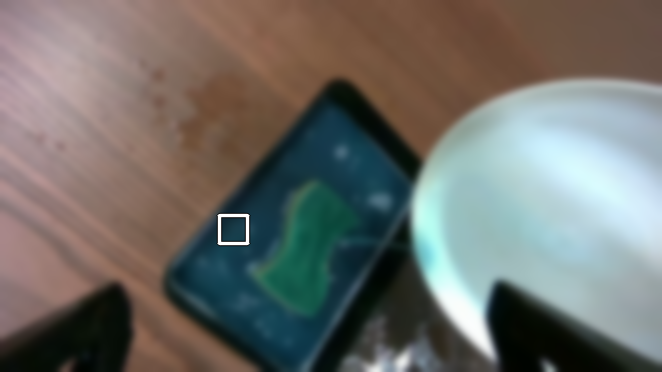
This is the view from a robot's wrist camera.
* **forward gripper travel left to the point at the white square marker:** 21.5 cm
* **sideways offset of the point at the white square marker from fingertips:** 7.4 cm left
